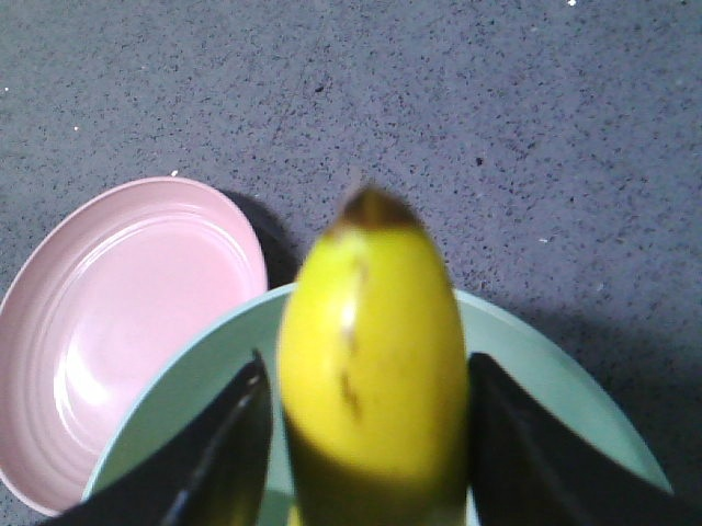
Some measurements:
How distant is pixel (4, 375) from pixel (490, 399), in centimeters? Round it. around 35 centimeters
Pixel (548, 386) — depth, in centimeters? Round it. around 17 centimeters
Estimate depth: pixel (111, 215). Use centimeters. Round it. around 37 centimeters
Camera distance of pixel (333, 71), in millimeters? around 368 millimeters
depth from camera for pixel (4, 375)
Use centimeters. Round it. around 34 centimeters
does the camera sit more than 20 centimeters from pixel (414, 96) yes
